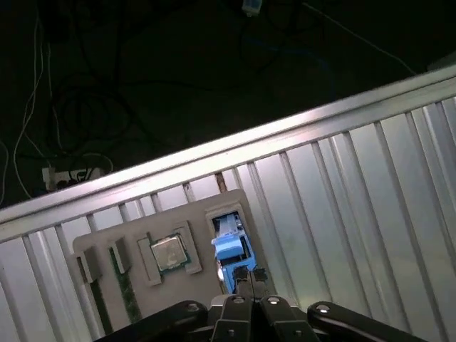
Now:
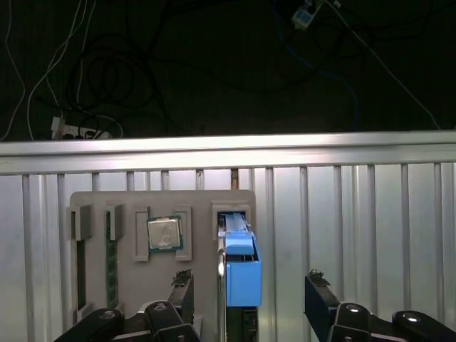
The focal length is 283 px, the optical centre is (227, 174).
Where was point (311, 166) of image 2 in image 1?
[289, 149]
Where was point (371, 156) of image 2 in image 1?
[343, 123]
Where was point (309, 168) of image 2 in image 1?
[288, 152]
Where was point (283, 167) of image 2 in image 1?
[263, 158]
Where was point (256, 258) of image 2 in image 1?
[250, 255]
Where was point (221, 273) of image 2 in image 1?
[222, 278]
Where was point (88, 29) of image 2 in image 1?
[51, 75]
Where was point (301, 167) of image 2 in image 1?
[280, 152]
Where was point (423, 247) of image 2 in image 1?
[417, 195]
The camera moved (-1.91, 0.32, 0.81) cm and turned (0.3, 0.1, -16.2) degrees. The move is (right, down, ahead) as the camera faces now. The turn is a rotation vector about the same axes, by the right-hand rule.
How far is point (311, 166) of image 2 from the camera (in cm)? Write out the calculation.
In image 1: (289, 149)
Lens distortion: small
Without the rotation = (289, 149) rotated by (-0.3, -0.1, 16.2) degrees = (293, 169)
Parallax in x = 293 - 311 = -18 px
Pixels from centre = 293 - 227 = 66 px
Depth = (focal length * move right - pixels from centre * move ahead) / parallax = (283 * (-1.91) - 66 * 0.81) / (-18) = (-540.53 - 53.46) / (-18) = -593.99 / (-18) = 33.0 cm
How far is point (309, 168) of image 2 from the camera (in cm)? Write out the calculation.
In image 1: (288, 152)
Lens distortion: small
Without the rotation = (288, 152) rotated by (-0.3, -0.1, 16.2) degrees = (291, 171)
Parallax in x = 291 - 309 = -18 px
Pixels from centre = 291 - 227 = 64 px
Depth = (focal length * move right - pixels from centre * move ahead) / parallax = (283 * (-1.91) - 64 * 0.81) / (-18) = (-540.53 - 51.84) / (-18) = -592.37 / (-18) = 32.9 cm
